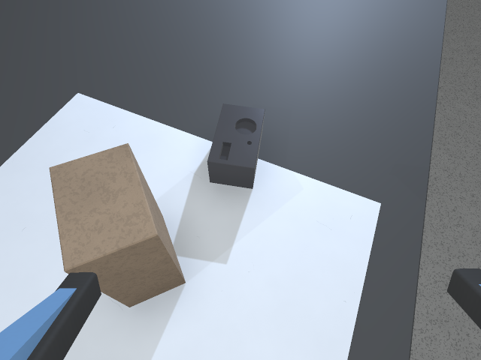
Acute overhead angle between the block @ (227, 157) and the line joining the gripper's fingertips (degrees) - 80 deg
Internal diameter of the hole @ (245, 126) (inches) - 1 inch
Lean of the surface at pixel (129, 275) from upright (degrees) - 0 deg
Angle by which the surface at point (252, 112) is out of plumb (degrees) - 90 deg
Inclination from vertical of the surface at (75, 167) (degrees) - 90 deg
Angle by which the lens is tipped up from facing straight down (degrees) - 32 deg
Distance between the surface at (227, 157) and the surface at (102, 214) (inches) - 6 inches
